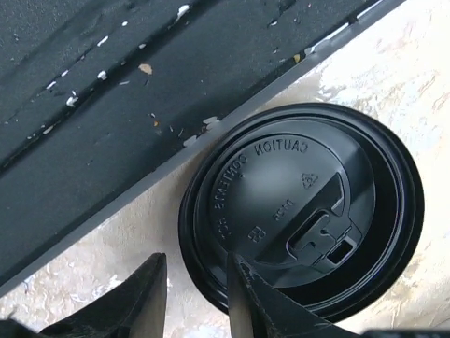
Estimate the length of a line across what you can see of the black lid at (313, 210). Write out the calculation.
True size ~ 9.5 cm
Endpoints: (183, 199), (422, 220)
Apparent size = sqrt((422 - 183)**2 + (220 - 199)**2) = 240 px
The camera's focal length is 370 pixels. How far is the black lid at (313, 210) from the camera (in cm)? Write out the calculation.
Distance = focal length * true size / apparent size = 370 * 9.5 / 240 = 14.6 cm
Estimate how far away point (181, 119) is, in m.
0.143
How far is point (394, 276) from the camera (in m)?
0.150
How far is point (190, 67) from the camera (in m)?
0.136
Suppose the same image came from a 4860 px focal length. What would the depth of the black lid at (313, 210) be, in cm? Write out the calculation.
Distance = focal length * true size / apparent size = 4860 * 9.5 / 240 = 192.4 cm
